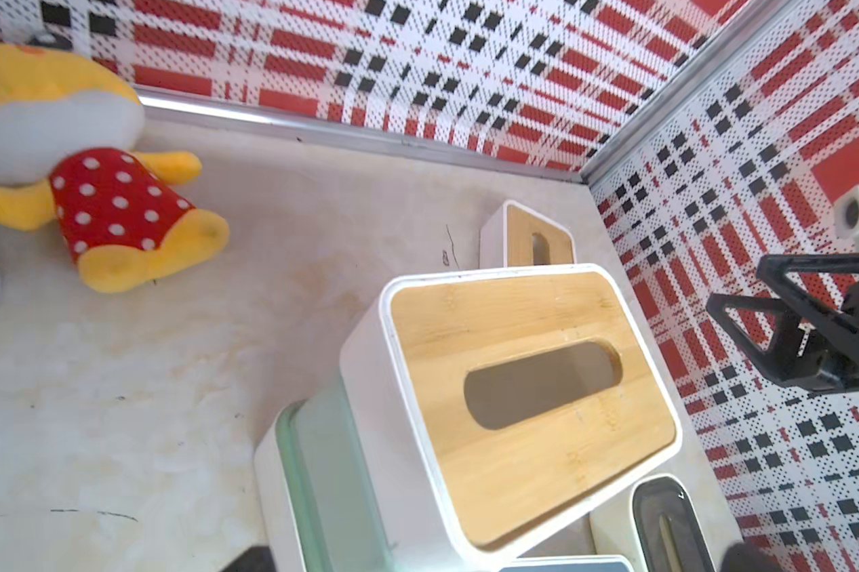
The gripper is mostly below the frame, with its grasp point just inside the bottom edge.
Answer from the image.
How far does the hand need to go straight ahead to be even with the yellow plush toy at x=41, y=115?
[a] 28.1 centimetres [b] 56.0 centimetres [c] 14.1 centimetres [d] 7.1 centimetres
[a] 28.1 centimetres
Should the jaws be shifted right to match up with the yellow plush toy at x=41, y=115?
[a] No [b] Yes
[a] No
